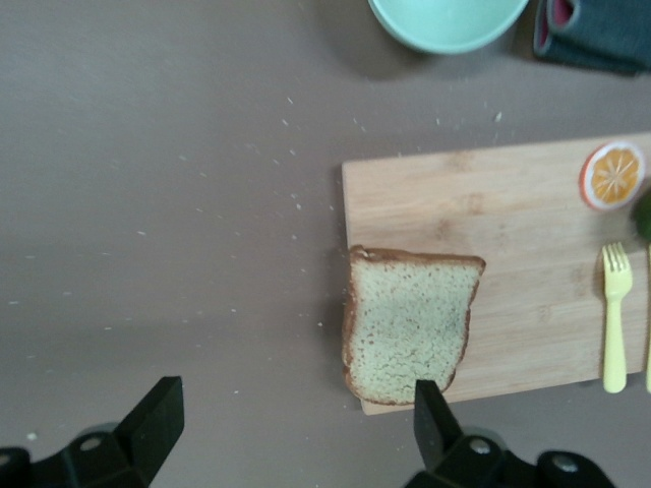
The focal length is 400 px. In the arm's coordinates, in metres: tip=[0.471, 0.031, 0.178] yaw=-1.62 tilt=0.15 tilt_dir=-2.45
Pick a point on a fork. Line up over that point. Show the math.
Fork: pixel (617, 273)
Where the gripper would land: (291, 266)
Gap right in the picture ≈ 0.291 m
Gap up in the picture ≈ -0.011 m
Picture right, in the arm's axes = (cos(yaw), sin(yaw)) = (cos(-1.62), sin(-1.62)) = (-0.049, -0.999)
Picture up, in the arm's axes = (-sin(yaw), cos(yaw)) = (0.999, -0.049)
Move = gap right * picture right + gap up * picture up = 0.291 * (-0.049, -0.999) + (-0.011) * (0.999, -0.049) = (-0.025, -0.290) m
New position = tip + move = (0.471, 0.031) + (-0.025, -0.290) = (0.446, -0.259) m
Distance to move = sqrt((-0.025)^2 + (-0.290)^2) = 0.291 m
Lined up before moving (within 0.02 m)? 0.291 >= 0.02, so no
